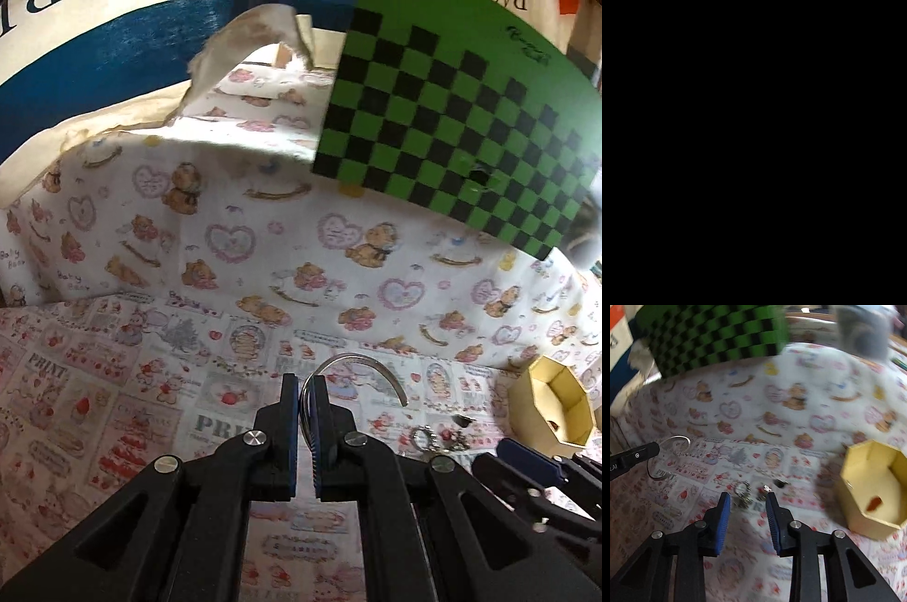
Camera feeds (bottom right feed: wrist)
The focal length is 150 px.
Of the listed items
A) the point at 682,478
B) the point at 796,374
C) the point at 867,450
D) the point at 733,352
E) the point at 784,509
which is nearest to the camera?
the point at 784,509

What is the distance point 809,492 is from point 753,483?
0.07m

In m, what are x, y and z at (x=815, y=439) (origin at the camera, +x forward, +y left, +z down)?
(0.205, -0.084, -0.021)

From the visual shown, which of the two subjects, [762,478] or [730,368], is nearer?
[730,368]

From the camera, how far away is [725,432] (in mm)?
250

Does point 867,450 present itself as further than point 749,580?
Yes

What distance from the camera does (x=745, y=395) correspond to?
0.613ft

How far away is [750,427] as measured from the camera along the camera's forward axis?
228mm

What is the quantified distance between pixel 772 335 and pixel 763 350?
0.02 m

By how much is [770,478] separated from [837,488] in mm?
88

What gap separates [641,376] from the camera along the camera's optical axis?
213 mm

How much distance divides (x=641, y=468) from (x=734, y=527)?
0.818 ft

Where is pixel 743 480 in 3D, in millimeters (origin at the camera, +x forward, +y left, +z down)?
(197, 20, 37)

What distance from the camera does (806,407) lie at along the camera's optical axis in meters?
0.17

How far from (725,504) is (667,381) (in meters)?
0.23

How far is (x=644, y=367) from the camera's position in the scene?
178 millimetres

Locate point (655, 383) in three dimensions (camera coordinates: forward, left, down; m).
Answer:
(0.201, 0.186, -0.133)

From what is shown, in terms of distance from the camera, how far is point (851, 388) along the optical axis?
133 millimetres

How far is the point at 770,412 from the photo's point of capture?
0.641 feet

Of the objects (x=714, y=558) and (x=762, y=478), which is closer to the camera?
(x=714, y=558)

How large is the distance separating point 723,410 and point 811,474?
15.8cm

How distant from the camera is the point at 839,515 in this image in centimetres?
14.4

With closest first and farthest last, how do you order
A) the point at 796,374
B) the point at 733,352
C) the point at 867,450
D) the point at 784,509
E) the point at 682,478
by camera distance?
the point at 784,509, the point at 733,352, the point at 796,374, the point at 867,450, the point at 682,478
